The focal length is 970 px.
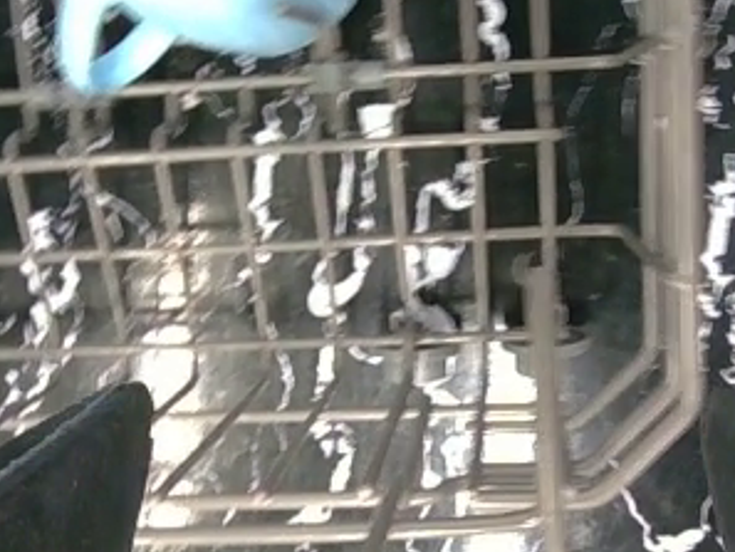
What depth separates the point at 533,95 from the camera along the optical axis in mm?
391

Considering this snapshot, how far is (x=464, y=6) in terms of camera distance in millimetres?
390

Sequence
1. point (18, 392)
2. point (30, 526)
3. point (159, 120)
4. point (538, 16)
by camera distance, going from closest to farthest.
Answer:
point (30, 526), point (538, 16), point (159, 120), point (18, 392)

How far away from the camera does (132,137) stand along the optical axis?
1.384 ft

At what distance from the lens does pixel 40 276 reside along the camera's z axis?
1.446 feet

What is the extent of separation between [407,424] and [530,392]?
2.20 inches

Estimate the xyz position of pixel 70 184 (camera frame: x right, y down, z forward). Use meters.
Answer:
(-0.129, -0.040, 0.431)

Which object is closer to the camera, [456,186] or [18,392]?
[456,186]

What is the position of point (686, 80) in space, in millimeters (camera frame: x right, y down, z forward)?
(86, -52, 254)

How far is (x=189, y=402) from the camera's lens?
44.0 cm

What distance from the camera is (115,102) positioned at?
418 millimetres

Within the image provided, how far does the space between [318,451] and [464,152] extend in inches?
5.80

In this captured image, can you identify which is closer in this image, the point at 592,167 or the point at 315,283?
the point at 592,167

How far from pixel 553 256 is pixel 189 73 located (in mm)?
169

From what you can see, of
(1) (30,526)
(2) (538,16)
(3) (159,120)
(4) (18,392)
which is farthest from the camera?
(4) (18,392)

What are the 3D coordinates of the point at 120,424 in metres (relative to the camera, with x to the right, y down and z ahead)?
(-0.035, 0.021, 0.139)

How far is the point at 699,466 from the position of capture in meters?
0.407

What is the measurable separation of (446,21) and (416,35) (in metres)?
0.013

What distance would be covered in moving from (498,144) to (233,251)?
0.122 m

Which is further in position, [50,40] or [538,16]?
[50,40]

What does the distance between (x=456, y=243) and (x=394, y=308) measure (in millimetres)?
39

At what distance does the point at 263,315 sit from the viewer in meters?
0.427

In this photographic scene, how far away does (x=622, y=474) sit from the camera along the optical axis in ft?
0.824
